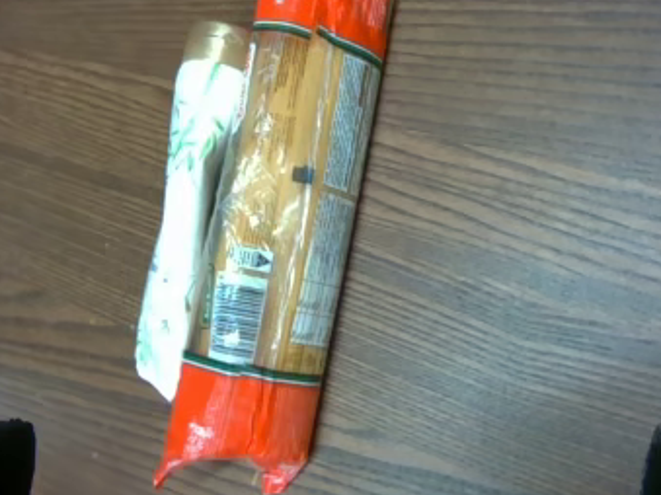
Q: how far ahead along the gripper direction is the barcode located at (236, 289)
No need to be exact. Write numbers in words.
A: two hundred seven millimetres
Q: Give the distance from the end effector fingertips to the pasta packet located at (289, 188). No need to be exact. Write numbers in words.
A: two hundred forty-four millimetres
Q: Estimate how far the barcode located at (236, 289) sits to the left or right of the gripper tips. No need to be exact. Write numbers in words.
A: left: fifty millimetres
Q: Along the approach axis only, how far from the fingertips to the white label located at (332, 228)? No need to be exact. Write numbers in words.
A: two hundred forty-one millimetres
